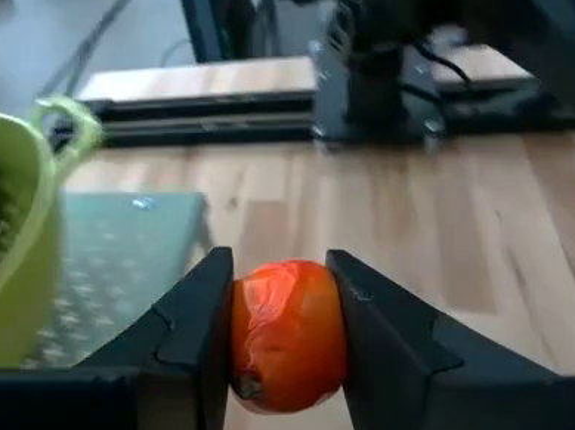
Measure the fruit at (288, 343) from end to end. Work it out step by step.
True size ≈ 2.5 cm
Edges: (286, 262), (290, 411)
Size in pixels = sqrt((290 - 286)^2 + (411 - 262)^2) = 149 px
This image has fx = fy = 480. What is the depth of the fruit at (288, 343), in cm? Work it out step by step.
Distance = focal length * true size / size in pixels = 480 * 2.5 / 149 = 8.1 cm
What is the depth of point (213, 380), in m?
0.07
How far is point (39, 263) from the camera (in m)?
0.16
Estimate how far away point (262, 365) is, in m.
0.08
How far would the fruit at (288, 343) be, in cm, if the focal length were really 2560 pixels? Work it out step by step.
Distance = focal length * true size / size in pixels = 2560 * 2.5 / 149 = 43.0 cm
